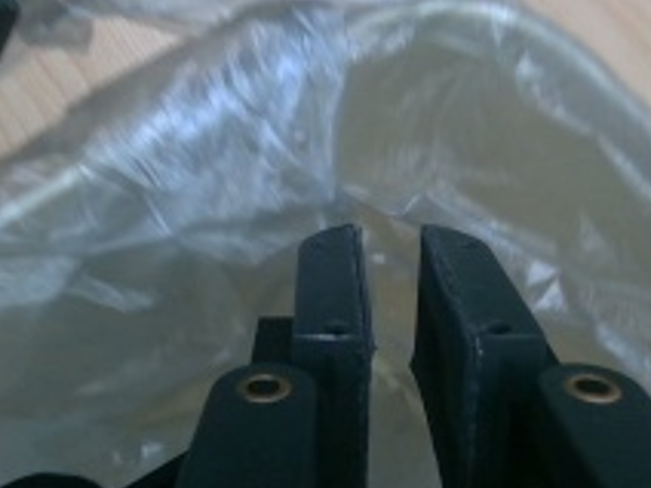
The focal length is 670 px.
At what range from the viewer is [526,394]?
0.075 metres

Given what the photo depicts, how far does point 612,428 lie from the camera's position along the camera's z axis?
0.063 metres

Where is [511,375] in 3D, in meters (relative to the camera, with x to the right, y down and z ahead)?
(0.021, 0.015, 0.075)

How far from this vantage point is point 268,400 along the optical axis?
0.225ft

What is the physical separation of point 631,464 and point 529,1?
0.266m

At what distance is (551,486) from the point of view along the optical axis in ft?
0.220

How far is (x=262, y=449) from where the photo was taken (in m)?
0.061

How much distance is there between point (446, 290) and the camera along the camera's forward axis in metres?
0.088

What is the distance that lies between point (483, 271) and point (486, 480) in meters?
0.028

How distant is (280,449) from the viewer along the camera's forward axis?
0.061 metres

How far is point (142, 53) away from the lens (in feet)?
0.876

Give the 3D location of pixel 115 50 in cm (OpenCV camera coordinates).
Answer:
(-8.4, -7.8, 26.7)

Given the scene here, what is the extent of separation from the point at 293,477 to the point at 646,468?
0.030m

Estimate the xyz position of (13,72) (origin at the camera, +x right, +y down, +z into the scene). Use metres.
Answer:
(-0.122, -0.068, 0.261)

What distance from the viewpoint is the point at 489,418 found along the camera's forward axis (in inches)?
2.99

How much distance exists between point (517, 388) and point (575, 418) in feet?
0.038
